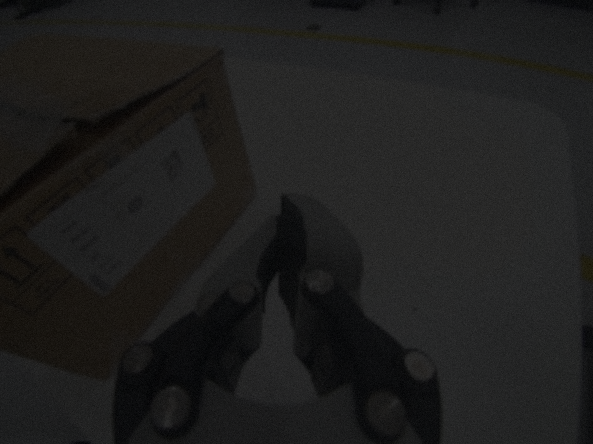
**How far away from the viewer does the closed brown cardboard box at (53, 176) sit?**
About 149 mm.

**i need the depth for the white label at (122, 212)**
About 193 mm.

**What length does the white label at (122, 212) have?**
About 127 mm.

